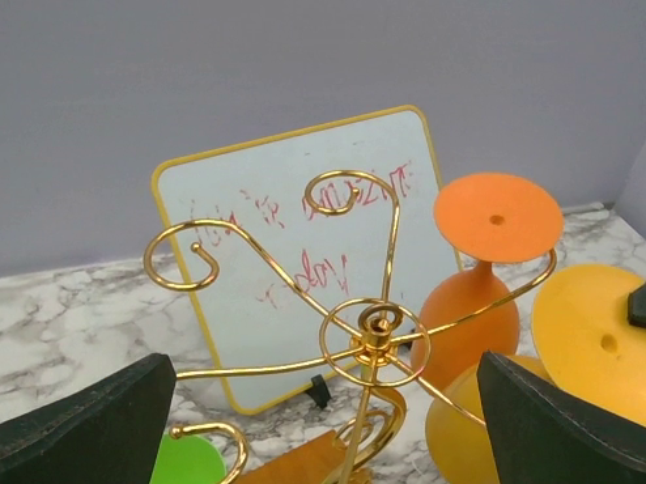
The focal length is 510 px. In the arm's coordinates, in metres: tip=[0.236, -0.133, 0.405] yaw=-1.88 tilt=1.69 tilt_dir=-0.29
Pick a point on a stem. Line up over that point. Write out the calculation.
Stem: pixel (369, 372)
Going straight down, the gripper lands: below the picture
Offset right in the picture ≈ 0.027 m
Offset up in the picture ≈ 0.076 m
Picture right, in the arm's axes = (cos(yaw), sin(yaw)) = (cos(-1.88), sin(-1.88)) = (-0.304, -0.953)
Picture up, in the arm's axes = (-sin(yaw), cos(yaw)) = (0.953, -0.304)
Move = offset right × picture right + offset up × picture up = 0.027 × (-0.304, -0.953) + 0.076 × (0.953, -0.304) = (0.064, -0.049) m
Goal = tip + move = (0.236, -0.133) + (0.064, -0.049) = (0.300, -0.182) m
Distance to move = √(0.064² + (-0.049)²) = 0.081 m
Lined up to begin with (within 0.02 m)? 0.081 ≥ 0.02, so no
